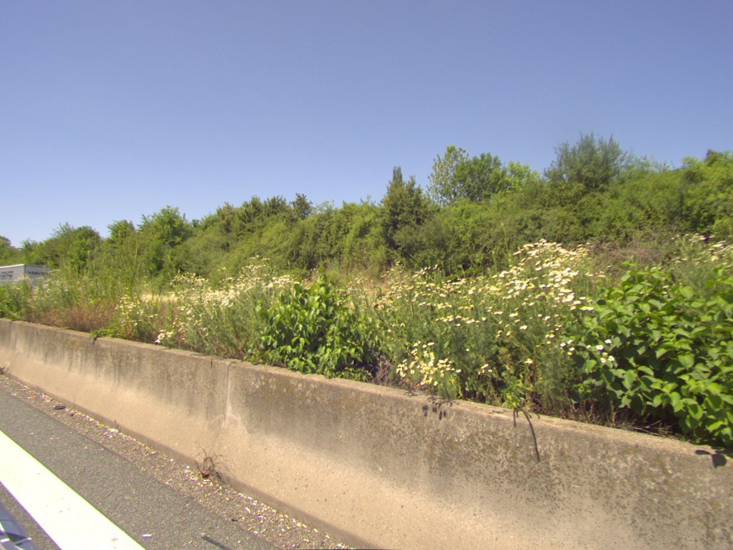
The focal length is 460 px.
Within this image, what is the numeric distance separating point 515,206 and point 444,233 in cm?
562

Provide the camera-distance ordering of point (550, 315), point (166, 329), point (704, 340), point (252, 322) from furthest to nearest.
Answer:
point (166, 329) > point (252, 322) > point (550, 315) > point (704, 340)

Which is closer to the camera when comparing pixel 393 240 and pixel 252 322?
pixel 252 322

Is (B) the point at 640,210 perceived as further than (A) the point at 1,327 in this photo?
Yes

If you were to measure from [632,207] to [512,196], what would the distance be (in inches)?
471

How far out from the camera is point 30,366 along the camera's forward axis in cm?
654

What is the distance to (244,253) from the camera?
3977 cm

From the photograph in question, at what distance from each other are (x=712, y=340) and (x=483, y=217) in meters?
27.7

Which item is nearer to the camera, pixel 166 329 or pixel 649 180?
pixel 166 329

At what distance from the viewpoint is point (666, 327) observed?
87.9 inches

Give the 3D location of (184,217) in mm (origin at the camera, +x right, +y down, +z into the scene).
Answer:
(-24236, -7457, 59946)

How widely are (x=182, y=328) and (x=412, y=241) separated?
74.6 feet

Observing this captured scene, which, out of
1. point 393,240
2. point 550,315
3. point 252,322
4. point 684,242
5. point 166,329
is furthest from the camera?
point 393,240

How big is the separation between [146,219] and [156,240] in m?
4.70

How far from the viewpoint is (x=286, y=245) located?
38.5 meters

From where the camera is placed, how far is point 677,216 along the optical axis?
23.2m

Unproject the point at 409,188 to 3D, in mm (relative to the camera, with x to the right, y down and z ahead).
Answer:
(3191, -6274, 34035)

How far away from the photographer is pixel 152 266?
51794mm

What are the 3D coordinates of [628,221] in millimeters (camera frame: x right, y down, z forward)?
(13540, -2691, 24241)

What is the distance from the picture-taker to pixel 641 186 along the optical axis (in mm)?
25243

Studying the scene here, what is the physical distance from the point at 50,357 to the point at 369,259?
1136 inches

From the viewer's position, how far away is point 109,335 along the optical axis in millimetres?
5353

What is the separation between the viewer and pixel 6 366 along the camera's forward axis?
7077 millimetres
